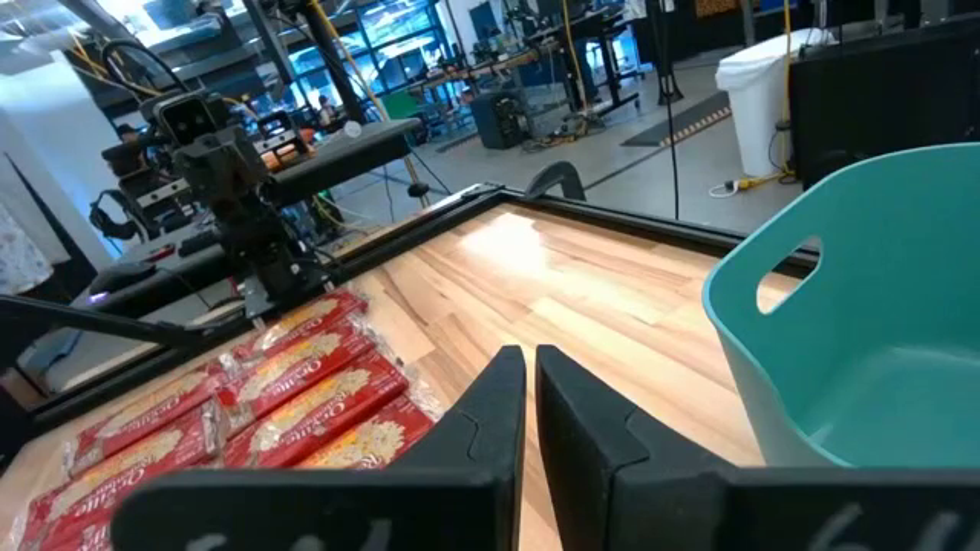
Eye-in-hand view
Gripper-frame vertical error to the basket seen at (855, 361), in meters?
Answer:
Down by 0.090 metres.
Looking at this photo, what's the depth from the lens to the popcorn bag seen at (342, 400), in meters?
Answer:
~0.427 metres.
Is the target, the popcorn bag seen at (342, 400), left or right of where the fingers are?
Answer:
Left.
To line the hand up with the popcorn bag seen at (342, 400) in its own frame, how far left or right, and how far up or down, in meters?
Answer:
Left by 0.136 metres, down by 0.193 metres.
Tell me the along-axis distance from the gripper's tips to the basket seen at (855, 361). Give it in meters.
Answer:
~0.153 metres.
